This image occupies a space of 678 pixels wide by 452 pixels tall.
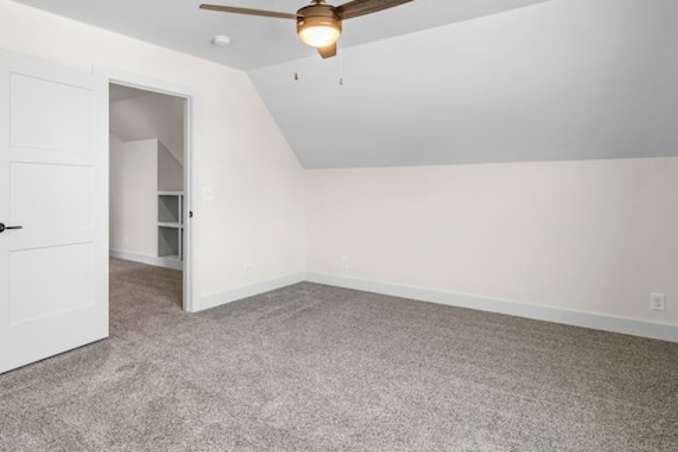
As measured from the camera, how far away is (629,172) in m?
3.71

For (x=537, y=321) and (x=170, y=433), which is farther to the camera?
(x=537, y=321)

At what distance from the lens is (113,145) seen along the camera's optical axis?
7.28 meters

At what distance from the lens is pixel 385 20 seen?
3.18 m

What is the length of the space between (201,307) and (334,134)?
2292mm

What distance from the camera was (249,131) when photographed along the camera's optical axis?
4.72 m

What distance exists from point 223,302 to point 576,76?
370cm

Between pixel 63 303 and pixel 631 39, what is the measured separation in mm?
4305

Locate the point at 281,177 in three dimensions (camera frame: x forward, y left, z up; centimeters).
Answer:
(525, 70, 58)

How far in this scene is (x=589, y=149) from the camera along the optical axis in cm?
379

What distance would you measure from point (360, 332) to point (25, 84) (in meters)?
3.06

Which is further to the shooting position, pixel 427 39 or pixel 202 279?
pixel 202 279

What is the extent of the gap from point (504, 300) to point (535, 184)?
115 centimetres

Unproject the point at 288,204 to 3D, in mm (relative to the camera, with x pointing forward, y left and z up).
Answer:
(5403, 633, 271)

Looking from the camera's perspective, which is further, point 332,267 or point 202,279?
point 332,267

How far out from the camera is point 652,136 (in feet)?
11.4

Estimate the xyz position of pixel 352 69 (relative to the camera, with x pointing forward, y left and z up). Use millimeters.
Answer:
(3961, -116, 1429)

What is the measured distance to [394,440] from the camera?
7.12ft

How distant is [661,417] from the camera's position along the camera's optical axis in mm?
2414

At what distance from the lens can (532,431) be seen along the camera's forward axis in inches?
89.3

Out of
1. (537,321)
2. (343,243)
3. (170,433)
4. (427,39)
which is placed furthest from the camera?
(343,243)

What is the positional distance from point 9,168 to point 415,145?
3456 millimetres

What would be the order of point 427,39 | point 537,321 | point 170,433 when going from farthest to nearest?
1. point 537,321
2. point 427,39
3. point 170,433
